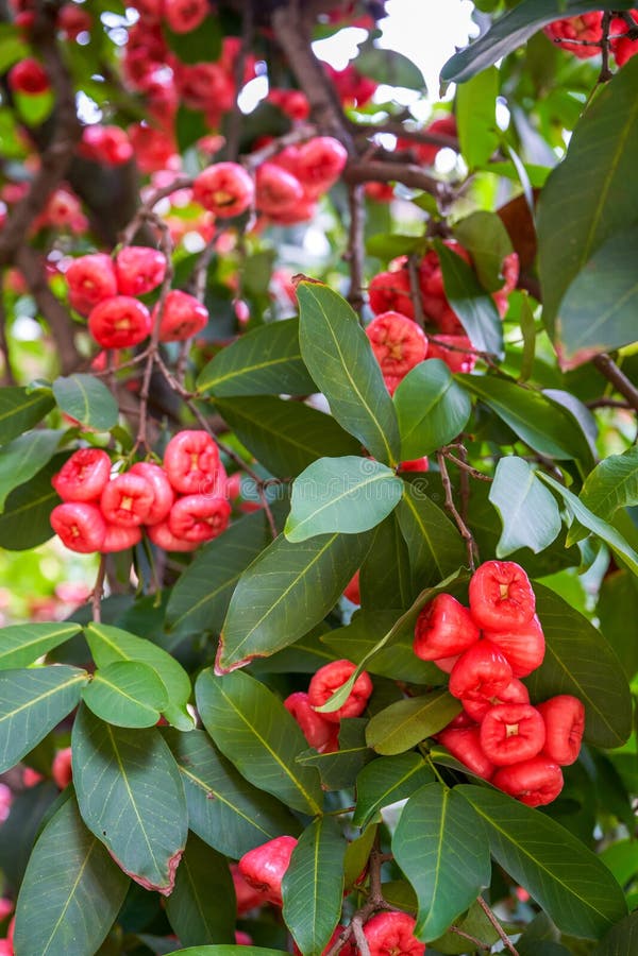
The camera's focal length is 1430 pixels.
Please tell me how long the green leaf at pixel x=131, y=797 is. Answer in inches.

Roughly 5.4 inches at its longest.

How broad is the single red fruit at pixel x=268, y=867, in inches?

That'd be about 1.5 inches.

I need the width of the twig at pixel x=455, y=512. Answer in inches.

Roughly 0.2 inches.

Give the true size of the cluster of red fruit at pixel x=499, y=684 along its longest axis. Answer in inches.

My estimate is 6.3 inches.

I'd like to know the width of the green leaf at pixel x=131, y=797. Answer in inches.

About 2.8 inches.

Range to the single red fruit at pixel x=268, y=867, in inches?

Depth: 37.2 inches.

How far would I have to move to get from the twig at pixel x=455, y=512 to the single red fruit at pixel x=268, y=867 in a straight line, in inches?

They're about 10.5 inches apart.

